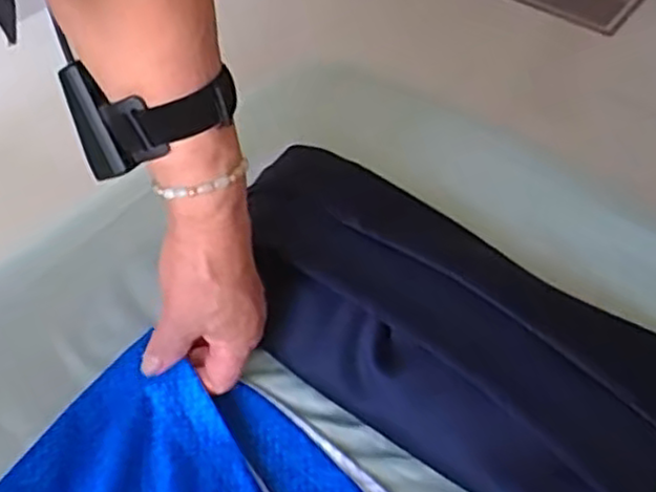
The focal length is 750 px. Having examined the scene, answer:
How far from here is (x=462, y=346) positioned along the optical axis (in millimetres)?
478

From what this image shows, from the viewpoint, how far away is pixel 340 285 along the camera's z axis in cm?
49.4

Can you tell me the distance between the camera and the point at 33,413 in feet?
1.45

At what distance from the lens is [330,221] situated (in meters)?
0.52

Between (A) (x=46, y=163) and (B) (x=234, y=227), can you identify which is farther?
(A) (x=46, y=163)

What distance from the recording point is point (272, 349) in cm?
52.6

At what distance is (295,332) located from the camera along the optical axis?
0.52 metres

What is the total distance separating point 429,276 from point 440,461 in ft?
0.38

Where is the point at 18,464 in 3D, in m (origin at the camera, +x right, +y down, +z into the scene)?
(-0.181, 0.129, 0.408)

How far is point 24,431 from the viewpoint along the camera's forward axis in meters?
0.43

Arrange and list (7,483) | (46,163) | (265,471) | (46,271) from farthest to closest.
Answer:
(46,163)
(46,271)
(265,471)
(7,483)

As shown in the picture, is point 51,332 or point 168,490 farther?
point 51,332

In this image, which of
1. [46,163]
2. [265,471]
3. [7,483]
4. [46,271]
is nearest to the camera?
[7,483]

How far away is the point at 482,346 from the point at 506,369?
19 millimetres

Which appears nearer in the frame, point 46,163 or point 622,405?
point 622,405

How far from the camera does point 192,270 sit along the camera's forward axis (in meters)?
0.42

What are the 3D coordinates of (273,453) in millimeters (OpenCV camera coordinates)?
(-36, 133, 475)

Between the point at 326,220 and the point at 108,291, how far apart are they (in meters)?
0.17

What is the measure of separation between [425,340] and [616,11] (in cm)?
173.7

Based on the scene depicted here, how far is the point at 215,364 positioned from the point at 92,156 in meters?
0.15

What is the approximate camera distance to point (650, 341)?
0.55 metres

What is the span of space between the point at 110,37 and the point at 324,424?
28.8cm

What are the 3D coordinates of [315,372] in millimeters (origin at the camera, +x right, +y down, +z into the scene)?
(-11, 86, 511)
